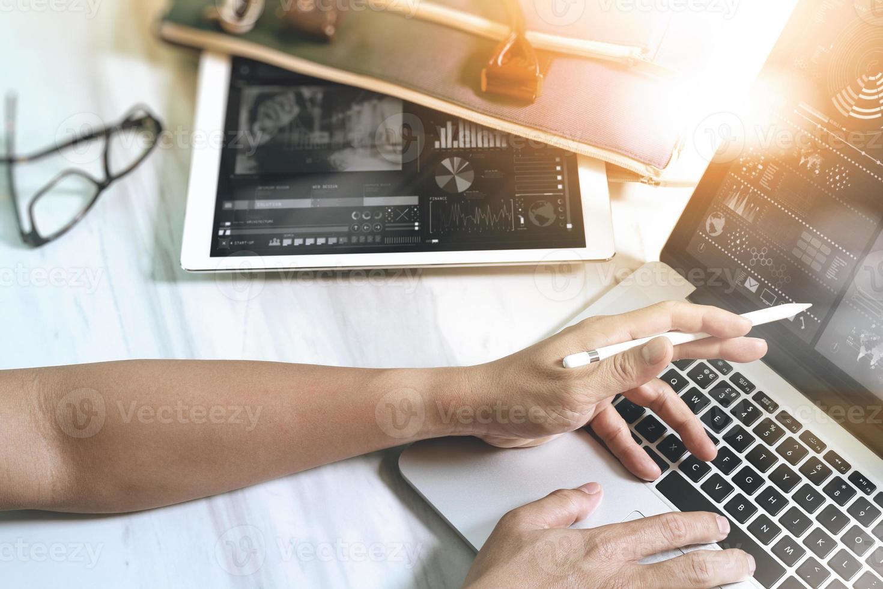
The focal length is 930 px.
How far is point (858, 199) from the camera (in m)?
0.556
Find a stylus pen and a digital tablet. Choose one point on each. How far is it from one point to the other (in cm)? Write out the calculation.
Stylus pen: pixel (683, 336), depth ≈ 58.5 cm
Digital tablet: pixel (372, 184), depth ≈ 70.8 cm
Offset across the image ≈ 23.3 cm
Depth offset = 70.8 - 58.5 = 12.3 cm
Straight-line distance = √(offset across the image² + depth offset²) = √(23.3² + 12.3²) = 26.3 cm
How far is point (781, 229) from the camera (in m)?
0.601
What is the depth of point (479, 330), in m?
0.679
